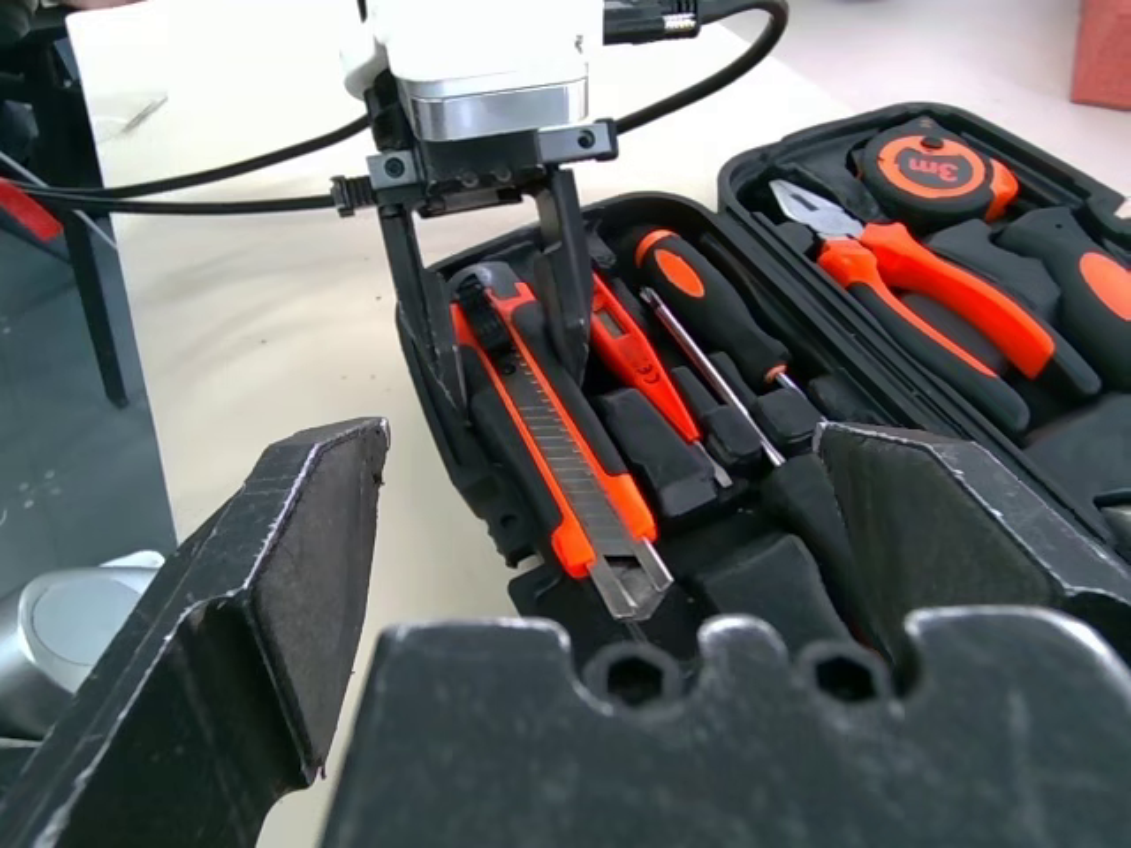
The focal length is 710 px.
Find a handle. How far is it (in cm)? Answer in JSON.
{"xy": [693, 287], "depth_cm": 27.4}
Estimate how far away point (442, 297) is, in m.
0.223
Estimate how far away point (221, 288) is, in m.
0.321
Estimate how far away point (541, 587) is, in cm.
20.0
